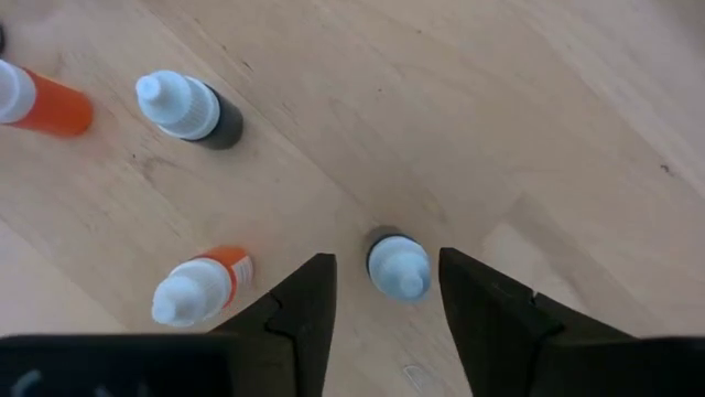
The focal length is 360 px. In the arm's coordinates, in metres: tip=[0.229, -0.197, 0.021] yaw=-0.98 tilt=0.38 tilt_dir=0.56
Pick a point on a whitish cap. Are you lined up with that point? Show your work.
Whitish cap: at (398, 268)
Spot straight below the gripper: (388, 261)
Offset right in the image ≈ 0.001 m
Offset up in the image ≈ 0.001 m
Image right, in the arm's axes = (cos(yaw), sin(yaw)) = (cos(-0.98), sin(-0.98)) = (0.557, -0.830)
Image up, in the arm's axes = (-sin(yaw), cos(yaw)) = (0.830, 0.557)
Move = offset right × image right + offset up × image up = 0.001 × (0.557, -0.830) + 0.001 × (0.830, 0.557) = (0.001, 0.000) m
New position = tip + move = (0.229, -0.197) + (0.001, 0.000) = (0.230, -0.197) m
Distance to move = √(0.001² + 0.000²) = 0.001 m
Lined up (within 0.02 m)? 0.001 < 0.02, so yes
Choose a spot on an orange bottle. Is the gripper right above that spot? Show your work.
Orange bottle: at (198, 289)
Spot straight below the gripper: (388, 261)
Offset right in the image ≈ -0.052 m
Offset up in the image ≈ -0.005 m
Image right, in the arm's axes = (cos(yaw), sin(yaw)) = (cos(-0.98), sin(-0.98)) = (0.557, -0.830)
Image up, in the arm's axes = (-sin(yaw), cos(yaw)) = (0.830, 0.557)
Move = offset right × image right + offset up × image up = -0.052 × (0.557, -0.830) + (-0.005) × (0.830, 0.557) = (-0.033, 0.040) m
New position = tip + move = (0.229, -0.197) + (-0.033, 0.040) = (0.196, -0.157) m
Distance to move = √((-0.033)² + 0.040²) = 0.052 m
Lined up (within 0.02 m)? 0.052 ≥ 0.02, so no
